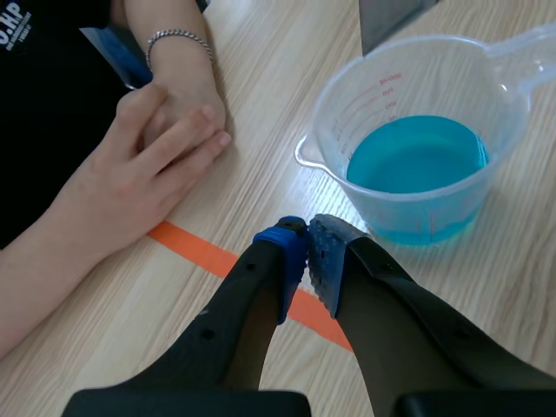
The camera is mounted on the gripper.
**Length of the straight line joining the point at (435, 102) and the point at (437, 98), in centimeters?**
0.4 cm

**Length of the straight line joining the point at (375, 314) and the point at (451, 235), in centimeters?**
13.8 cm

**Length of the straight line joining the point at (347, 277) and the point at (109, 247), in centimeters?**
25.7 cm

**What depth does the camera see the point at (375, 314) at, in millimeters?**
84 mm

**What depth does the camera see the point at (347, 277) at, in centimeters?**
9.8 cm

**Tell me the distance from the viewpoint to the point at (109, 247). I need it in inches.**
11.5 in

